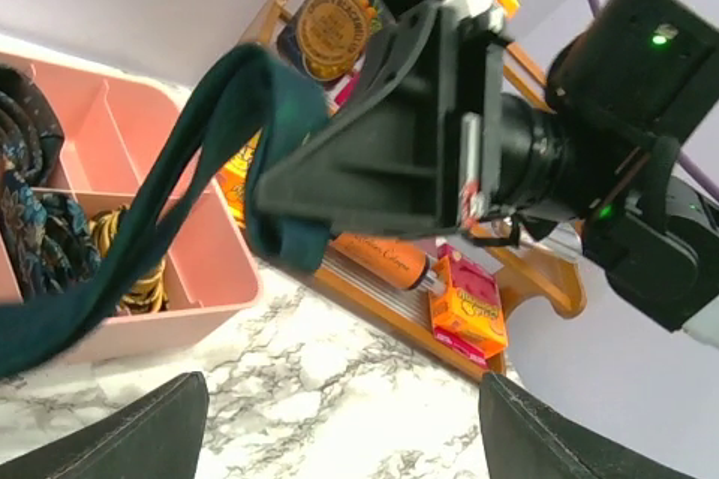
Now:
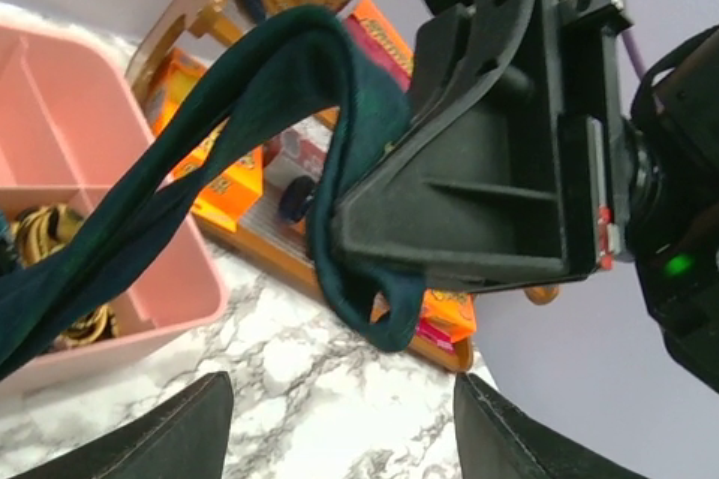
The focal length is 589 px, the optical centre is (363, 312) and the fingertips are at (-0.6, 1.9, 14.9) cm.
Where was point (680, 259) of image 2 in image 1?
[607, 208]
